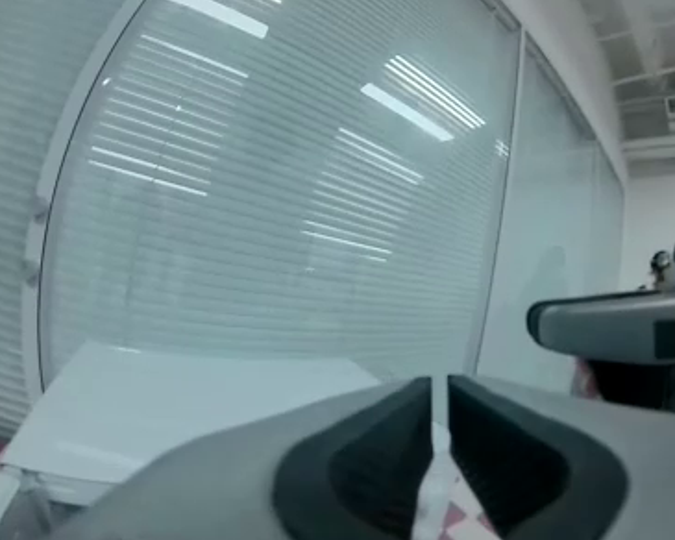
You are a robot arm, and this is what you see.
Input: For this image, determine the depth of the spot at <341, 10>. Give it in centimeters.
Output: 54.7
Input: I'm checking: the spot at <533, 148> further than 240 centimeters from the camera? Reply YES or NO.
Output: NO.
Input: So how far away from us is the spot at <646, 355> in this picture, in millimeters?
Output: 75
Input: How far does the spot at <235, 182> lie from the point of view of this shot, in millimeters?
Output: 534
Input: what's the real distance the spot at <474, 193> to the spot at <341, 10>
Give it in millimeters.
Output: 677
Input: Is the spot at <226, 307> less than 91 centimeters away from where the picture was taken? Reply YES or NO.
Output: YES.
